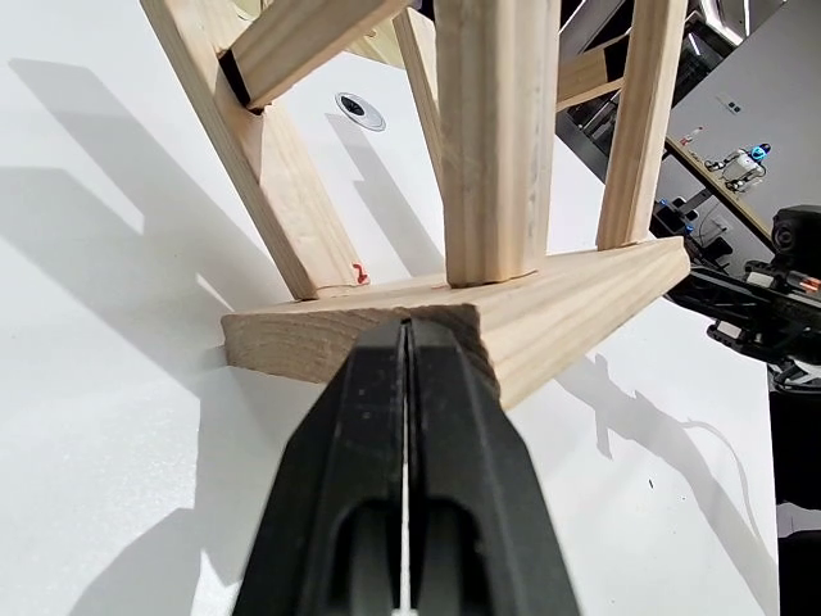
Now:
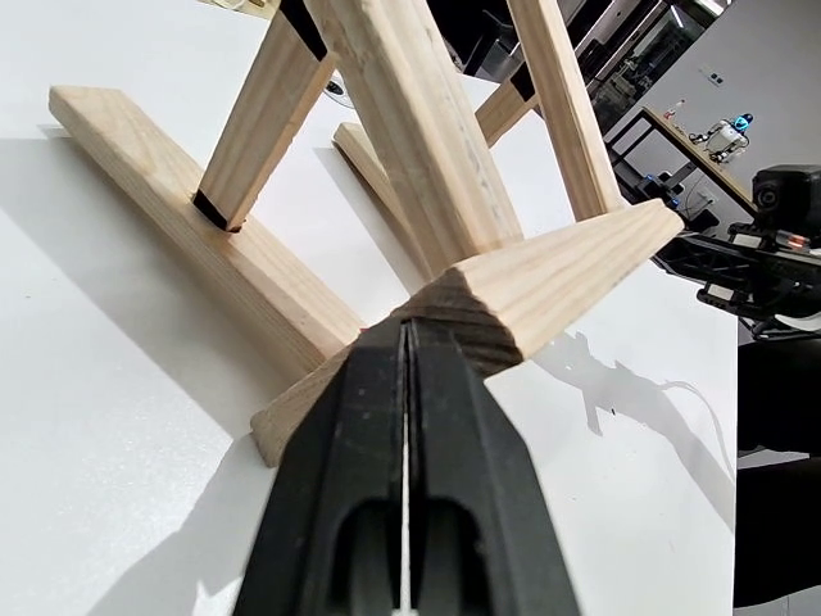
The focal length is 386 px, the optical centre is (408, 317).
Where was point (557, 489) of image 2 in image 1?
[577, 565]
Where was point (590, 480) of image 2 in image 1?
[614, 552]
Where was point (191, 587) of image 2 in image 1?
out of view
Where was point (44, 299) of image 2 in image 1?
out of view
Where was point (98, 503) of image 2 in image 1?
out of view
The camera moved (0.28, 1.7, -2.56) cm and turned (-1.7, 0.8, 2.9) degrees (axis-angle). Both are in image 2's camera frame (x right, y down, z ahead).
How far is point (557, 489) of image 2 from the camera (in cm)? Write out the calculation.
Same point in image 1: (577, 565)
Lens distortion: small
Without the rotation = (577, 565) rotated by (1.7, -0.8, -2.9) degrees = (579, 539)
Shift in y = 539 - 489 = 50 px
Pixels from centre = 539 - 317 = 222 px
Depth = (focal length * move down - pixels from centre * move ahead) / shift = (386 * 1.7 - 222 * (-2.56)) / 50 = (656.2 - (-568.32)) / 50 = 1224.52 / 50 = 24.5 cm
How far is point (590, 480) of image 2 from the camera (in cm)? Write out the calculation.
Same point in image 1: (614, 552)
Lens distortion: small
Without the rotation = (614, 552) rotated by (1.7, -0.8, -2.9) degrees = (615, 525)
Shift in y = 525 - 480 = 45 px
Pixels from centre = 525 - 317 = 208 px
Depth = (focal length * move down - pixels from centre * move ahead) / shift = (386 * 1.7 - 208 * (-2.56)) / 45 = (656.2 - (-532.48)) / 45 = 1188.68 / 45 = 26.4 cm
